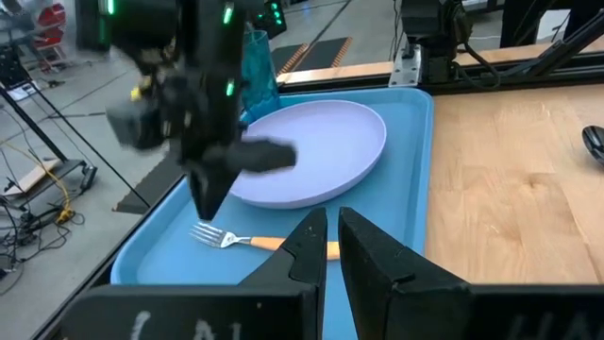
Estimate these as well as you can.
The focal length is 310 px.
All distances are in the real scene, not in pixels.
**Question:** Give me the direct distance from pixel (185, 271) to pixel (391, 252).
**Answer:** 0.349 meters

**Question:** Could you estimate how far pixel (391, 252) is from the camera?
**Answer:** 0.071 meters

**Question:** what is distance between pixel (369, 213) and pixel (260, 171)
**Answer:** 0.171 meters

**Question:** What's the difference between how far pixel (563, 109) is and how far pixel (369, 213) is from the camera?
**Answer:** 0.060 meters

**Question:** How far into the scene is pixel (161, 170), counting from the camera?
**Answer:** 2.284 meters

